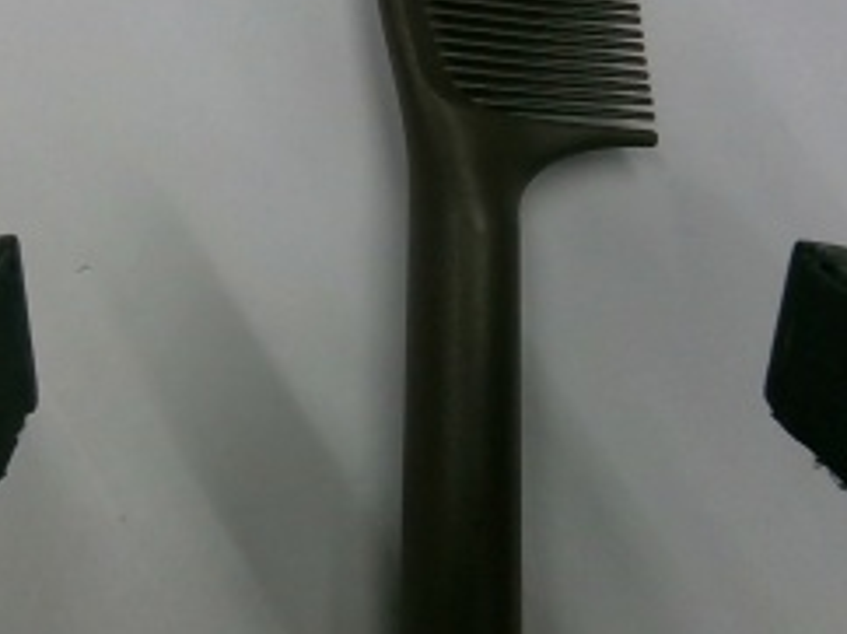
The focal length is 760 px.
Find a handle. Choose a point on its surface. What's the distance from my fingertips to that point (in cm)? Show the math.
Where the fingertips would meet: pixel (394, 260), depth ≈ 11.2 cm
Handle: pixel (463, 422), depth ≈ 12.0 cm
Forward = object depth - fingertip depth = 12.0 - 11.2 = 0.8 cm
Right of the fingertips ≈ 1.2 cm
Down from the fingertips ≈ 2.6 cm
Distance = sqrt(forward^2 + right^2 + down^2) = sqrt(0.8^2 + 1.2^2 + 2.6^2) = 3.0 cm
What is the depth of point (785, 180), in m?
0.14
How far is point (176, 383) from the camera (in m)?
0.13
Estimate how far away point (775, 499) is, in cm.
13.4
